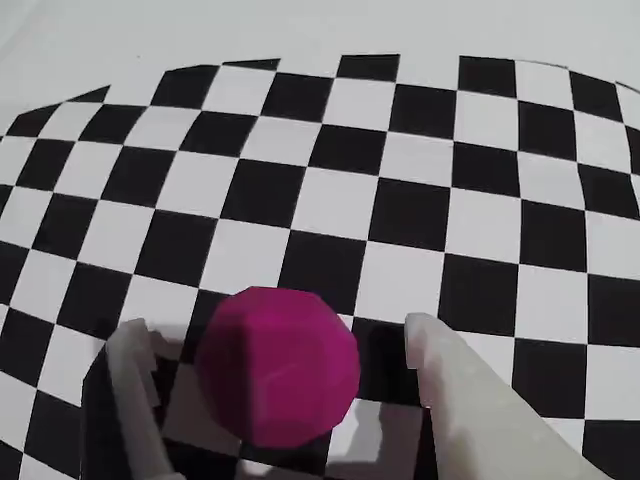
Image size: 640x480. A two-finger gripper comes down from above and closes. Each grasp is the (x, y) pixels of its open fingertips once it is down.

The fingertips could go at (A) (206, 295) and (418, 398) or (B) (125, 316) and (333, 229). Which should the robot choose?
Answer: A

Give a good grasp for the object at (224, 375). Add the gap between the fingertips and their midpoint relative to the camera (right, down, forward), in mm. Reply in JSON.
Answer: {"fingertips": [[175, 437], [396, 326]], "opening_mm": 56, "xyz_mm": [-16, 32, 115]}

